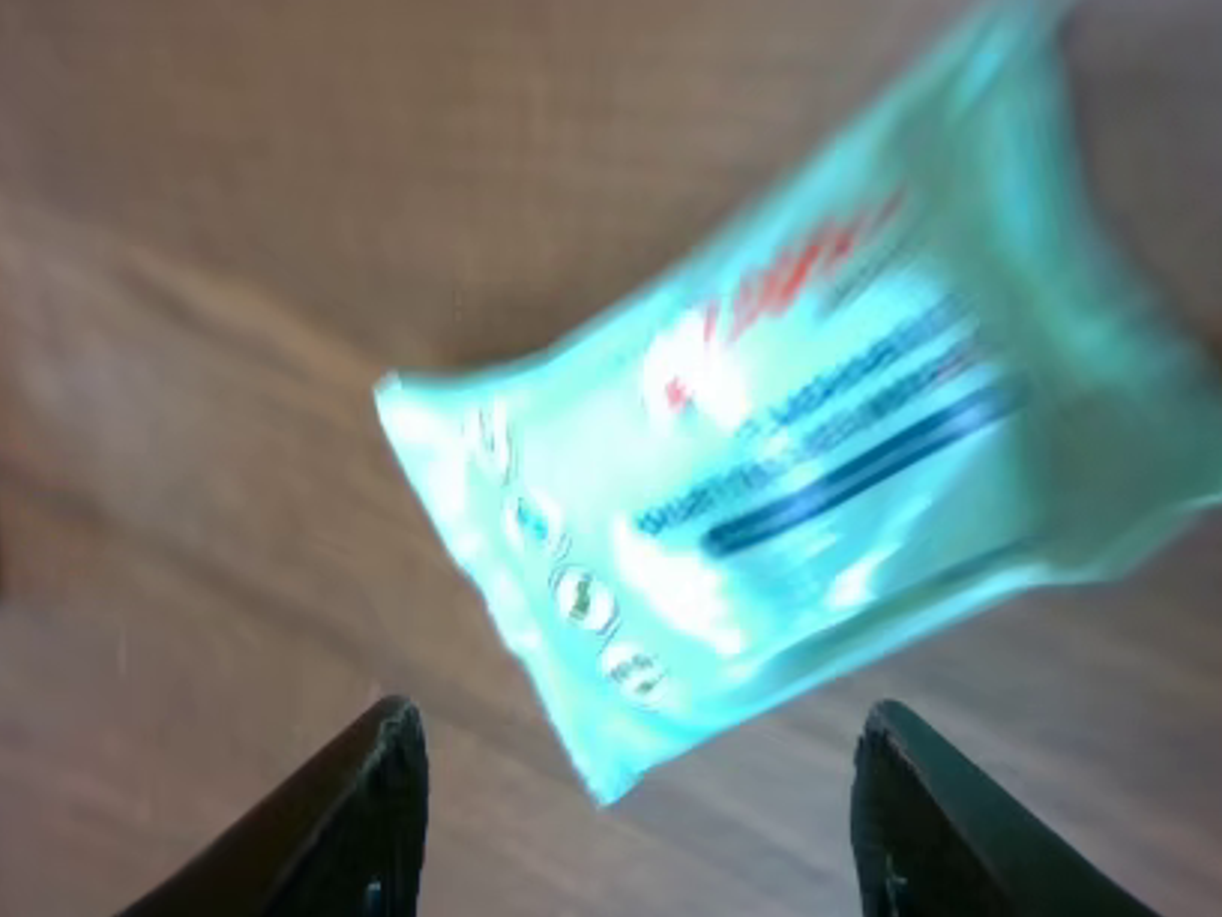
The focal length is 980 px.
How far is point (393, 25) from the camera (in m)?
0.18
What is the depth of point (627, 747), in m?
0.18
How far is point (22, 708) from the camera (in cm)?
29.7
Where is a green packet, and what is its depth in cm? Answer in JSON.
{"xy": [894, 421], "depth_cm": 13.3}
